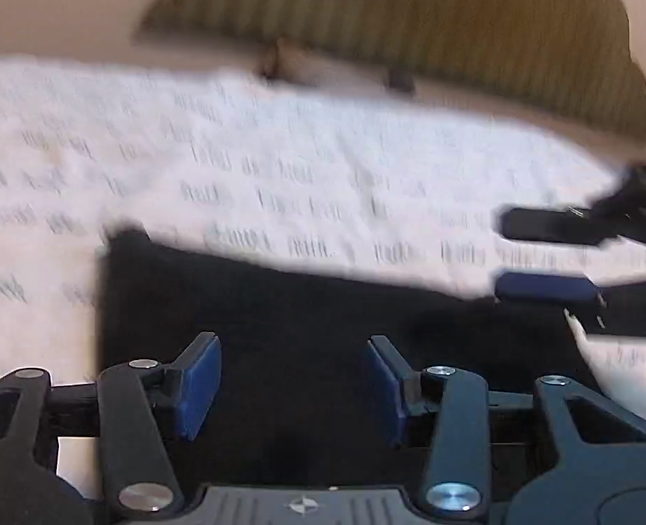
Q1. Need the closer of the spot at x=1, y=452 and the padded headboard near x=414, y=33 to the camera. Answer in JSON.
A1. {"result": "spot at x=1, y=452"}

Q2. Depth of the black pants near x=308, y=314 from the viewer (centimeters)? Answer in JSON.
A2. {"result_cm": 27.0}

Q3. Could you estimate how far the spot at x=330, y=217 is from the camera (centimeters)? Answer in JSON.
A3. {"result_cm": 42.9}

Q4. is the camera less than 3.6 cm away from the spot at x=555, y=453
Answer in JSON.
A4. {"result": false}

Q5. I need the actual distance from the padded headboard near x=414, y=33 to the black pants near x=308, y=314, not the on-screen one. [centimeters] Answer in JSON.
A5. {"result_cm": 148.2}

